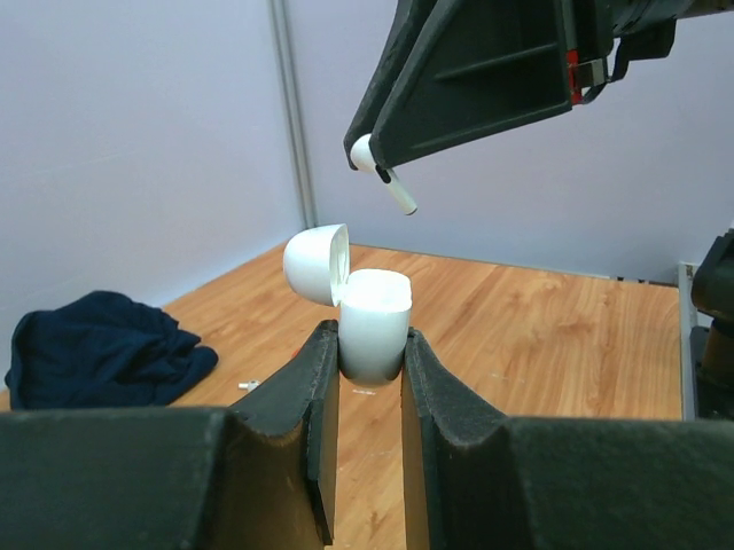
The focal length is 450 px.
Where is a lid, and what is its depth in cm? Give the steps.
Pixel: (315, 261)
Opposite edges: (316, 227), (316, 303)
Size in pixels = 303 - 227 = 76 px
True size ≈ 2.2 cm
Distance = focal length × true size / size in pixels = 450 × 2.2 / 76 = 13.0 cm
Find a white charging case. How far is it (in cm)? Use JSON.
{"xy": [375, 330], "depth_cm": 11.9}
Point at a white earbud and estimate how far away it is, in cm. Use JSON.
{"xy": [365, 152], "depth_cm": 16.3}
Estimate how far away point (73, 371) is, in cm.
48.7
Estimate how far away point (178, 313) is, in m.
0.696
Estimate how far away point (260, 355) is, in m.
0.570
